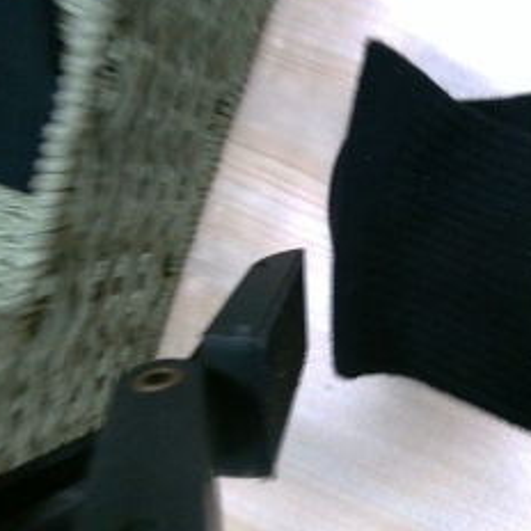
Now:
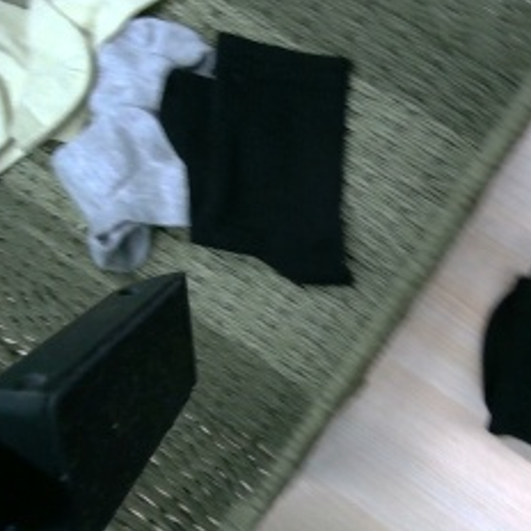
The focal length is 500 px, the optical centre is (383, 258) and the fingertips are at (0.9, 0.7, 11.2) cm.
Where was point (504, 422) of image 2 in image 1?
[358, 358]
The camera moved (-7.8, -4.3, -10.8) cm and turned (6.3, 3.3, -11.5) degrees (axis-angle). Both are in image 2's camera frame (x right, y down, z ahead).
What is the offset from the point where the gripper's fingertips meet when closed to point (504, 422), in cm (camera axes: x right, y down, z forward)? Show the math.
Match in image 1: (358, 358)
Lens distortion: small
With the camera's turn undone = (358, 358) rotated by (-6.3, -3.3, 11.5) degrees = (302, 407)
Parallax in x = 302 − 504 = -202 px
Pixels from centre = 302 − 383 = -81 px
Depth = (focal length × move right − pixels from centre × move ahead) ÷ parallax = (500 × (-7.8) − (-81) × (-10.8)) ÷ (-202) = (-3900 − 874.8) ÷ (-202) = -4774.8 ÷ (-202) = 23.6 cm
Right of the camera = (x − centre x) × depth ÷ focal length = (504 − 383) × 23.6 ÷ 500 = 5.7 cm
Down from the camera = (y − centre y) × depth ÷ focal length = (422 − 258) × 23.6 ÷ 500 = 7.7 cm
Offset = (right, down, depth) − fingertips = (5.7, 7.7, 23.6) − (0.9, 0.7, 11.2) = (4.8, 7.0, 12.4) cm
Between the fingers? no
